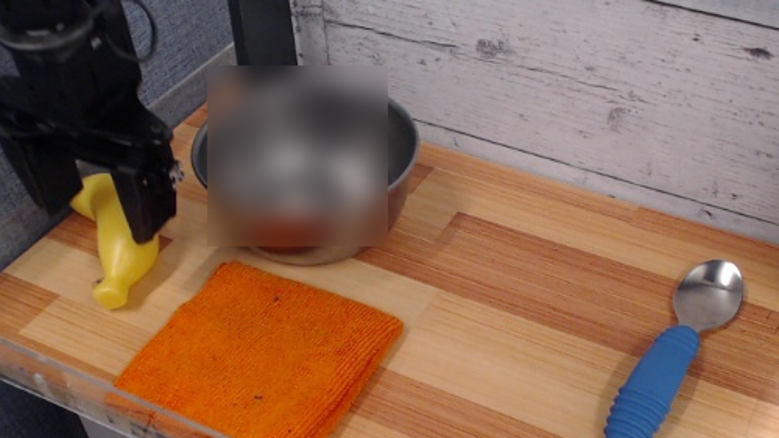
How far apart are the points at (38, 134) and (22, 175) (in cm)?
2.5
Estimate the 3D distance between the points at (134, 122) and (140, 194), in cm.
3.3
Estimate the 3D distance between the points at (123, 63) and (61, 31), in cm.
4.5
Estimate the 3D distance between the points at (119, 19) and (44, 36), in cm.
4.3
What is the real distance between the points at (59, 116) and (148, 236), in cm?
6.8
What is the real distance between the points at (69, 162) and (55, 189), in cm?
1.5
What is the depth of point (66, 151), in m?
0.451
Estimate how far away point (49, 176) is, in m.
0.471
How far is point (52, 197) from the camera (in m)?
0.477
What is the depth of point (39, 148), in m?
0.459
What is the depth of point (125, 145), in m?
0.444
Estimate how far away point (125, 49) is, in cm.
43.5
